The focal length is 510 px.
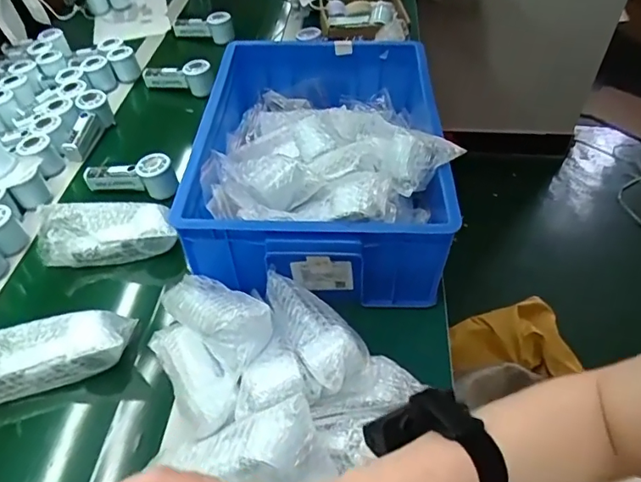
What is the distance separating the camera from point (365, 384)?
552mm

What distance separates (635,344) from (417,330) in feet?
4.539

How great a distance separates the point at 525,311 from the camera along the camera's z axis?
1.458m

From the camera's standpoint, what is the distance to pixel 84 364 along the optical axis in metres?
0.620

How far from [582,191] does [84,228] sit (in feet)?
5.753

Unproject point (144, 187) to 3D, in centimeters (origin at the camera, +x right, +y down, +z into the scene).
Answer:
(-29.7, -9.1, 85.3)

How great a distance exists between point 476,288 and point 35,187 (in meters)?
1.606

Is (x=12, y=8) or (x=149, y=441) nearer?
(x=149, y=441)

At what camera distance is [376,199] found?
1.936 feet

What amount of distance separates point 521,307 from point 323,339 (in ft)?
3.552

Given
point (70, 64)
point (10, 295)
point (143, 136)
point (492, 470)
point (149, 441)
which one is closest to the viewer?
point (492, 470)

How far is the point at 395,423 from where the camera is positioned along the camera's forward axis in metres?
0.347

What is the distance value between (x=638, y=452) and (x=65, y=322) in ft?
1.987

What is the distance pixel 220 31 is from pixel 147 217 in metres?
0.649

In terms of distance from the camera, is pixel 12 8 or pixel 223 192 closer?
pixel 223 192

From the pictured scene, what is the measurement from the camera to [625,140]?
209.1 centimetres

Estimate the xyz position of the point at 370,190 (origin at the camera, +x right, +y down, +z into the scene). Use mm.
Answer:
(59, -59, 589)

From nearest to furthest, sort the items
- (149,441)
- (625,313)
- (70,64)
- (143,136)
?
(149,441)
(70,64)
(143,136)
(625,313)

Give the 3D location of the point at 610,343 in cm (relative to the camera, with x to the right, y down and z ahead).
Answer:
(108.6, 38.3, 189.7)

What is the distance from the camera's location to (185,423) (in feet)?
1.873

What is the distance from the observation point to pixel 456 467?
0.952 feet

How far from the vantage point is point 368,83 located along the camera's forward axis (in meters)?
0.917
